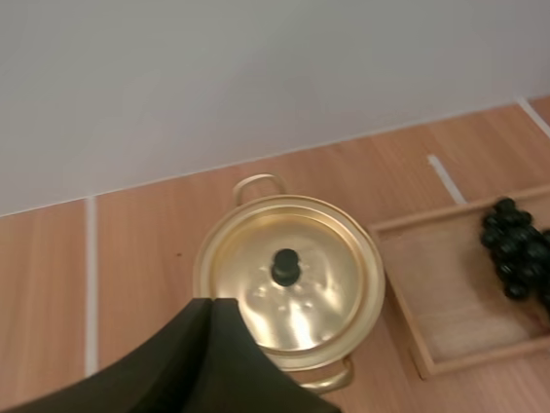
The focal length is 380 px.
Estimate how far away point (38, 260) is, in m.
0.457
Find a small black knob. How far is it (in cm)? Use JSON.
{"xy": [284, 268], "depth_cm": 32.0}
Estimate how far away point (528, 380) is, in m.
0.348
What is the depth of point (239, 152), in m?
0.500
